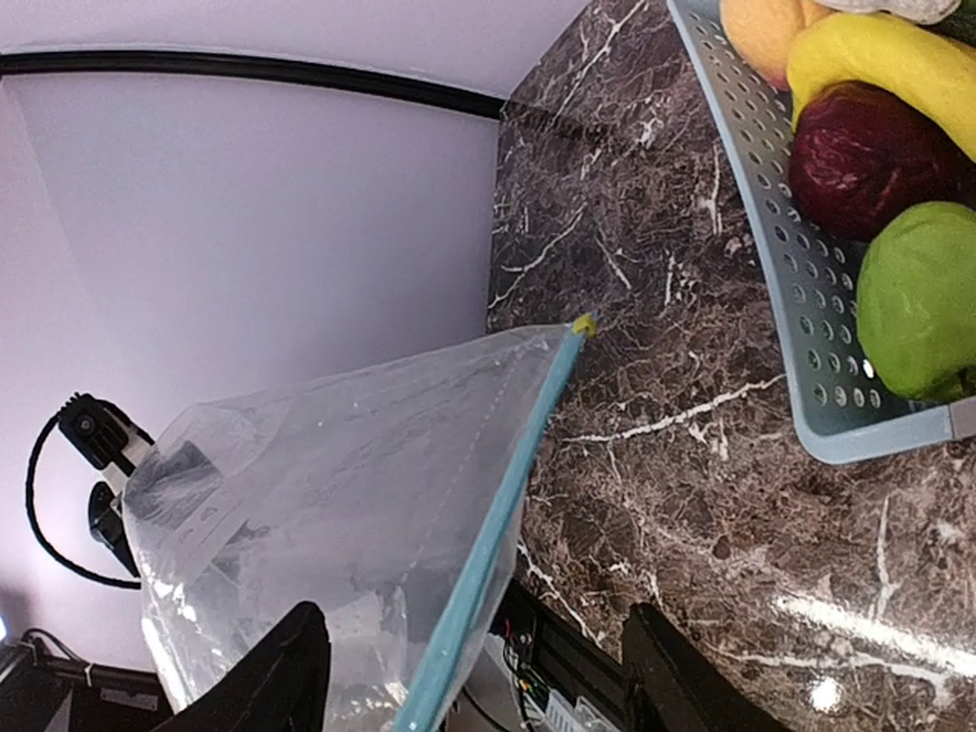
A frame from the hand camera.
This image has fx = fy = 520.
- How far is the food near (x=917, y=282) from the end of the gripper fingers? Give it in inches.
- 6.9 inches
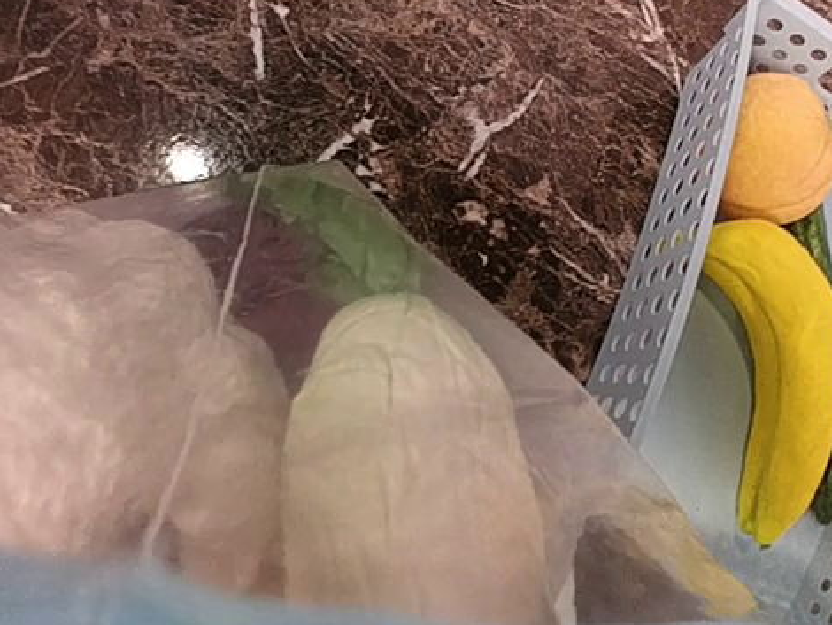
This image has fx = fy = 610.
- How far is the banana near (x=779, y=293) from the end of the gripper fingers? Give it in inches.
- 8.7 inches
